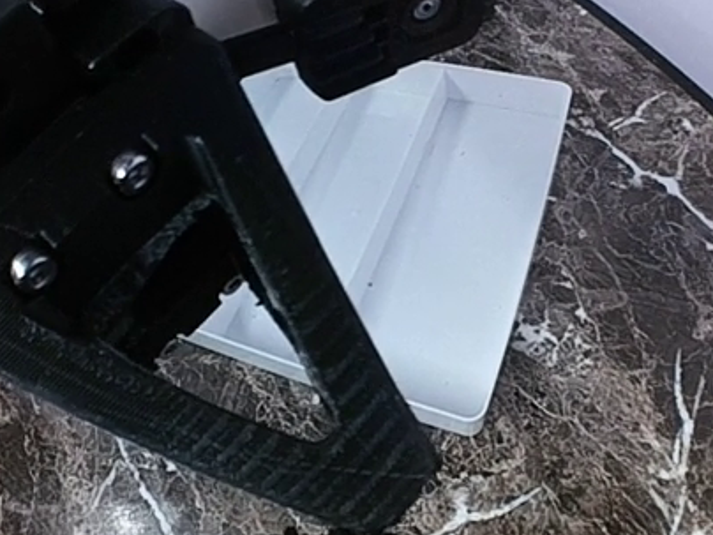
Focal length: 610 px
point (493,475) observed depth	32.5 centimeters
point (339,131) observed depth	48.1 centimeters
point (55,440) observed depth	38.0 centimeters
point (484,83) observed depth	45.3 centimeters
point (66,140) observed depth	8.3 centimeters
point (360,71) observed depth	14.0 centimeters
